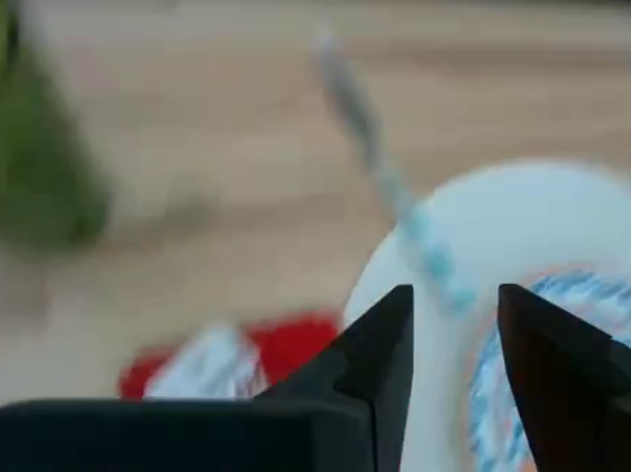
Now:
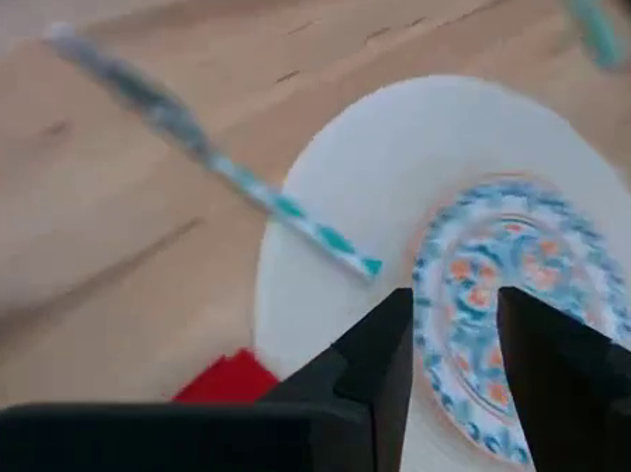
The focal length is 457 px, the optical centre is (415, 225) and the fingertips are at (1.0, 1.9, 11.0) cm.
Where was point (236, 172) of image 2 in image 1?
[387, 181]
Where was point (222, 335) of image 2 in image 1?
[322, 295]
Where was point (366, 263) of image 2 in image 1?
[460, 293]
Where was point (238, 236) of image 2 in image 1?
[364, 230]
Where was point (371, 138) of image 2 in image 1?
[508, 195]
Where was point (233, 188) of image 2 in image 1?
[378, 193]
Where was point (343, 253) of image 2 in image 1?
[443, 276]
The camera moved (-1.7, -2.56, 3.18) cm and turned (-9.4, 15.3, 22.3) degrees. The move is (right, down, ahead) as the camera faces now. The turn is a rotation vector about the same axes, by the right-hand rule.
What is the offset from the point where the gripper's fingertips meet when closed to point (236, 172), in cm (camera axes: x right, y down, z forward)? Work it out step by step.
Same point in image 1: (387, 181)
Lens distortion: small
Without the rotation = (387, 181) rotated by (9.4, -15.3, -22.3) degrees = (228, 140)
Disparity in y = 140 - 172 = -32 px
Pixels from centre = 140 - 225 = -85 px
Depth = (focal length * move down - pixels from centre * move ahead) / disparity = (457 * (-2.56) - (-85) * 3.18) / (-32) = (-1169.92 - (-270.3)) / (-32) = -899.62 / (-32) = 28.1 cm
Right of the camera = (x - centre x) * depth / focal length = (236 - 415) * 28.1 / 457 = -11.0 cm
Down from the camera = (y - centre y) * depth / focal length = (172 - 225) * 28.1 / 457 = -3.3 cm
From the fingertips = (right, down, depth) - fingertips = (-11.0, -3.3, 28.1) - (1.0, 1.9, 11.0) = (-12.0, -5.2, 17.1) cm
Between the fingers? no
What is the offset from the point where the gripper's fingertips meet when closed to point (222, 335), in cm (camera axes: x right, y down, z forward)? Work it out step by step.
Same point in image 1: (322, 295)
Lens distortion: small
Without the rotation = (322, 295) rotated by (9.4, -15.3, -22.3) degrees = (213, 280)
Disparity in y = 280 - 335 = -55 px
Pixels from centre = 280 - 225 = 55 px
Depth = (focal length * move down - pixels from centre * move ahead) / disparity = (457 * (-2.56) - 55 * 3.18) / (-55) = (-1169.92 - 174.9) / (-55) = -1344.82 / (-55) = 24.5 cm
Right of the camera = (x - centre x) * depth / focal length = (222 - 415) * 24.5 / 457 = -10.3 cm
Down from the camera = (y - centre y) * depth / focal length = (335 - 225) * 24.5 / 457 = 5.9 cm
From the fingertips = (right, down, depth) - fingertips = (-10.3, 5.9, 24.5) - (1.0, 1.9, 11.0) = (-11.3, 4.0, 13.5) cm
Between the fingers? no
